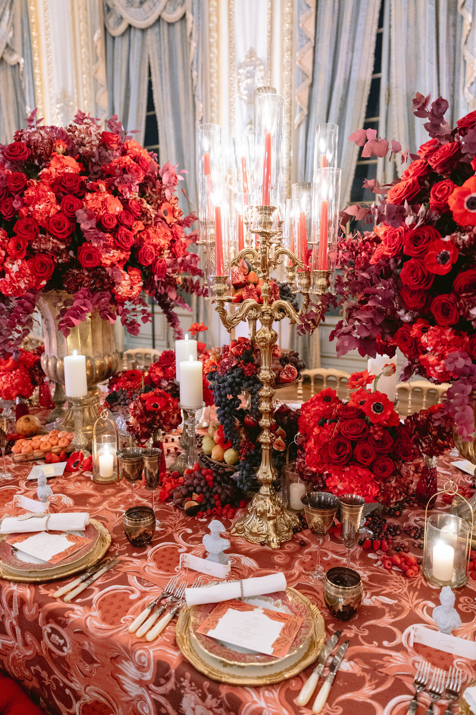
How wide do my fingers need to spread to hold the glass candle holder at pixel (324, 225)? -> 0.06 meters
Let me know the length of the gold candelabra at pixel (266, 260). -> 0.85 meters
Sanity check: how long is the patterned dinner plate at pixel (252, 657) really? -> 0.23 meters
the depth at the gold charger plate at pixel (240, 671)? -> 1.23 meters
